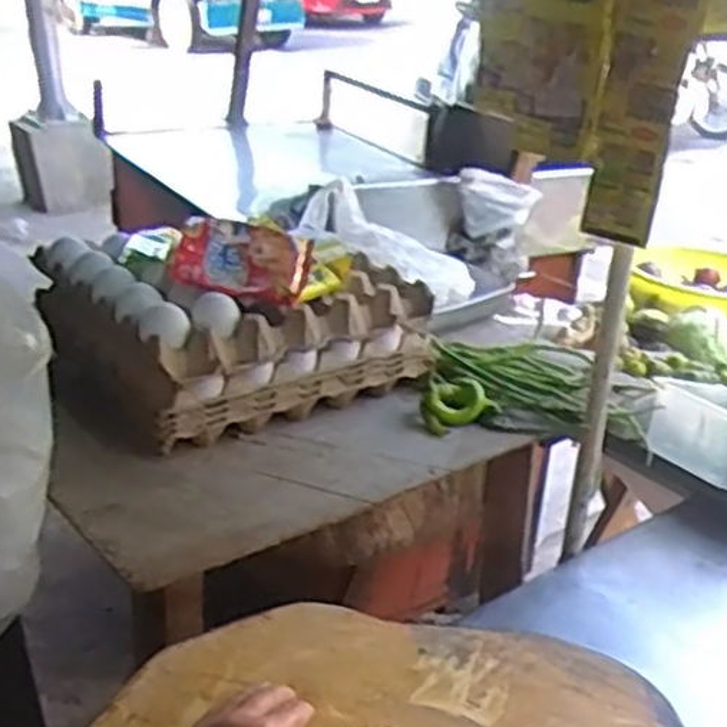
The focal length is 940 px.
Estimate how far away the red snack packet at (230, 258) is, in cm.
86.3
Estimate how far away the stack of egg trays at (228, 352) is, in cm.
93.5
